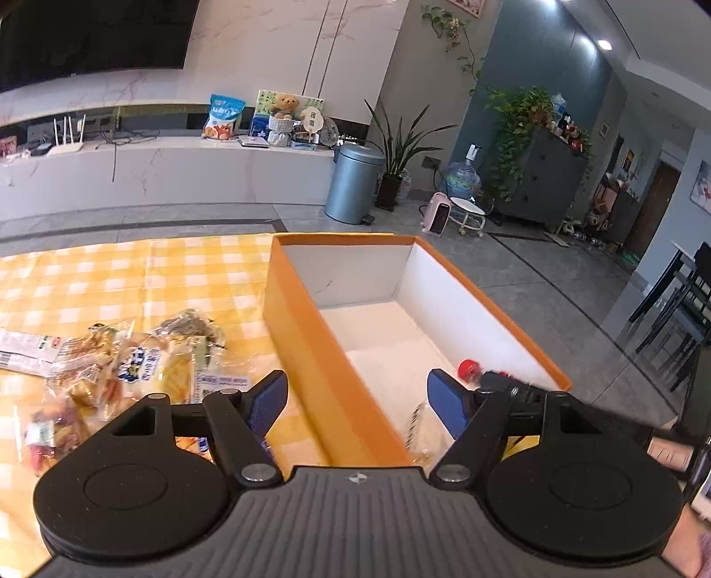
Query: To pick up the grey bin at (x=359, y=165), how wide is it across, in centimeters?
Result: 23.2 cm
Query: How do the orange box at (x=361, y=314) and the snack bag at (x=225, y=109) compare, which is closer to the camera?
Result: The orange box
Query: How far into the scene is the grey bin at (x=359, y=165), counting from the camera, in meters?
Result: 1.557 m
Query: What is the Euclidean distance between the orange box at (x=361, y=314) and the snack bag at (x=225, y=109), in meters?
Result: 1.535 m
